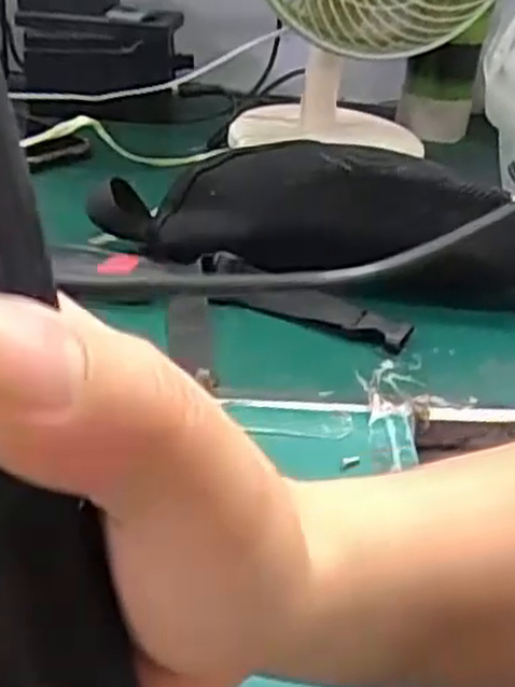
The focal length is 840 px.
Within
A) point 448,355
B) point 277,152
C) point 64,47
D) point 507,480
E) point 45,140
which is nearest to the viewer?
point 507,480

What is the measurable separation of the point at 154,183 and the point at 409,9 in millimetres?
277

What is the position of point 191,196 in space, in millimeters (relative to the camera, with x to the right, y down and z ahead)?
(-46, -103, 584)

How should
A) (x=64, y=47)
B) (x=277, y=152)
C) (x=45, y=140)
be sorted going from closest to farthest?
(x=277, y=152) → (x=45, y=140) → (x=64, y=47)

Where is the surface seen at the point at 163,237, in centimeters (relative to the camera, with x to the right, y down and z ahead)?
(-6.6, -7.5, 59.0)

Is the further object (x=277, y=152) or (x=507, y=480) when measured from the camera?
(x=277, y=152)

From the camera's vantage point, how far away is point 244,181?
1.881 feet

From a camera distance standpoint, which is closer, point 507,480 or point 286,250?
point 507,480

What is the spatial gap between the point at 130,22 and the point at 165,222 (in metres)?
0.325

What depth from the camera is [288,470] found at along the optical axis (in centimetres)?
42.5

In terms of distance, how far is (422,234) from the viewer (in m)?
0.583

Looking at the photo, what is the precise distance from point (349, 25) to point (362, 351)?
1.133ft

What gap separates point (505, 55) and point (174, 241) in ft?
1.159

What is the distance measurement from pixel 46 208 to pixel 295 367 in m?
0.352

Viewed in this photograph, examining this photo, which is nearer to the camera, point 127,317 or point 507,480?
point 507,480

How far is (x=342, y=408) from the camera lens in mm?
462

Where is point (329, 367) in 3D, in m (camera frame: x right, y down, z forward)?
(0.043, 0.014, 0.502)

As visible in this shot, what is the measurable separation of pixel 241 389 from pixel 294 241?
0.146m

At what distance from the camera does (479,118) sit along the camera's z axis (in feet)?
3.066

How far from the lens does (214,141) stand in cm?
79.6

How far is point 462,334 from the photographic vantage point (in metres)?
0.546

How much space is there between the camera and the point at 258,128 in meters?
0.807

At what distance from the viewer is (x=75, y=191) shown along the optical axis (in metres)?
0.746
